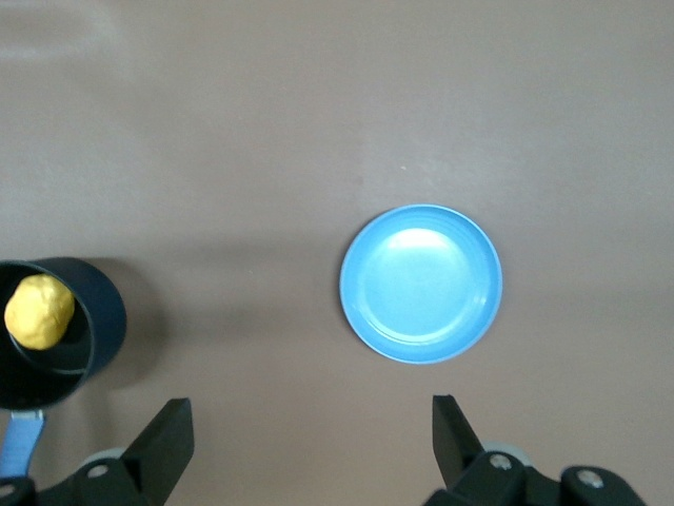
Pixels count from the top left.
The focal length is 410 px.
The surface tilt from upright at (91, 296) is 4 deg.
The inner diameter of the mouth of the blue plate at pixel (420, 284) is 7.3 in.
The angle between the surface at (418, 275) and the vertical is 89 deg.
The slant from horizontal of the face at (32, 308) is 7 deg.
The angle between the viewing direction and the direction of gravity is 5 deg.
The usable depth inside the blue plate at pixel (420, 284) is 0.6 in.
